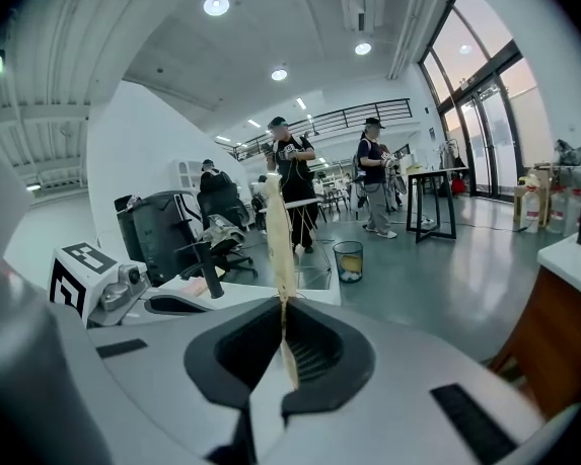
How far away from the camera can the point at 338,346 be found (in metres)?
0.065

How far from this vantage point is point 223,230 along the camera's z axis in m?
1.360

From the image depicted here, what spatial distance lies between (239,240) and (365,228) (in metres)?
1.882

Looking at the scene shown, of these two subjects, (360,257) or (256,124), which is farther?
(256,124)

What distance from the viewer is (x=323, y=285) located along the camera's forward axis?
120.3 centimetres

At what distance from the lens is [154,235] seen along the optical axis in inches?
48.10

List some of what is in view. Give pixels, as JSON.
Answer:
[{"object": "packet", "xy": [278, 235]}]

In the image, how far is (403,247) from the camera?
1422 mm

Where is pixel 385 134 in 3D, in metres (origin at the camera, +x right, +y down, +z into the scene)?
(3.326, -3.368, 4.237)

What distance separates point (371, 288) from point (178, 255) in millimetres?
1764

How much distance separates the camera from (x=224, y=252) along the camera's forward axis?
1.374 m

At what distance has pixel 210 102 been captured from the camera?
449.7 centimetres

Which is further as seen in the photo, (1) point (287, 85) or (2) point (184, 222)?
(1) point (287, 85)

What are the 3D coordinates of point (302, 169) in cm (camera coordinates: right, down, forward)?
(13.2, -67.6, 156.8)

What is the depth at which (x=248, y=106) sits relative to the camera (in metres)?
5.057

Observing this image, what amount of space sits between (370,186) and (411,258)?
1.003m

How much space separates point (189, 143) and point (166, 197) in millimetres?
2385

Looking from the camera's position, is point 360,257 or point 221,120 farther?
point 221,120
